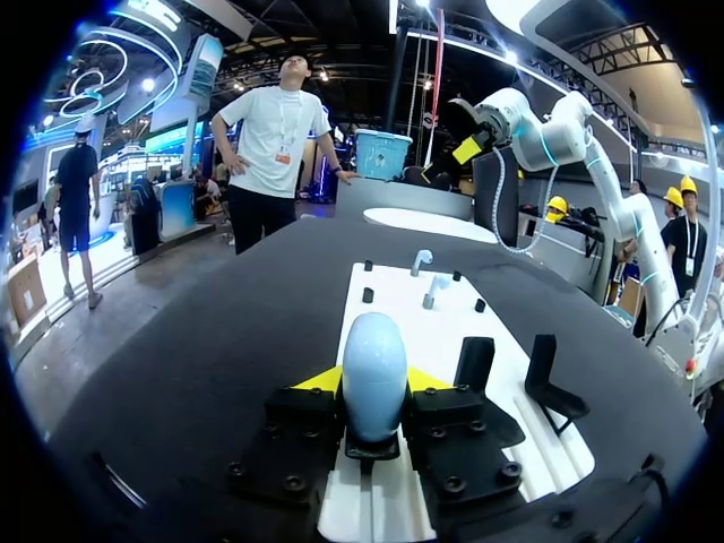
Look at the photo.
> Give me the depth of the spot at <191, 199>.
It's roughly 2.347 m from the lens.
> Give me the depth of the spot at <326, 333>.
Looks like 0.179 m.
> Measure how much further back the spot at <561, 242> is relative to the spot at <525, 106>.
1.214 m, approximately.
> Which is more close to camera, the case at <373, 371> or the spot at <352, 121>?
The case at <373, 371>, it seems.
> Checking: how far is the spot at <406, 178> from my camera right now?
Somewhere near 1.351 m.
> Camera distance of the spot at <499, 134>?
That's 0.341 m.
